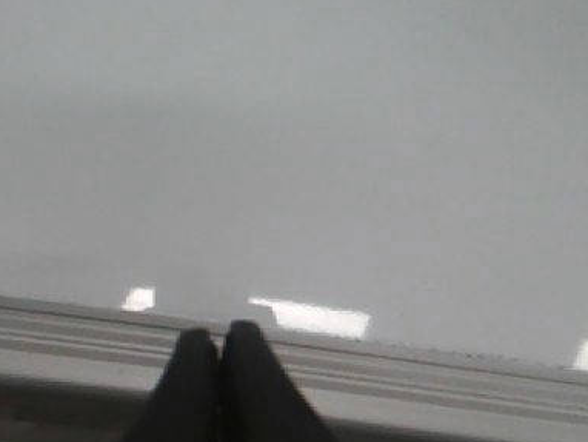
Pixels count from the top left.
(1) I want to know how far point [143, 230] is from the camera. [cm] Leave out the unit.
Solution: 18.1
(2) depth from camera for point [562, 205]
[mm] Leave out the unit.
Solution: 196
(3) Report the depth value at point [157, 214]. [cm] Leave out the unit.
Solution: 18.2
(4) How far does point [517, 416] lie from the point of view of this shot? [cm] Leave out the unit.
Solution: 16.9
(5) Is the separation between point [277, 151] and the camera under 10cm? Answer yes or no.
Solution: No
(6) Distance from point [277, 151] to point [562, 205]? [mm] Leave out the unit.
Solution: 72
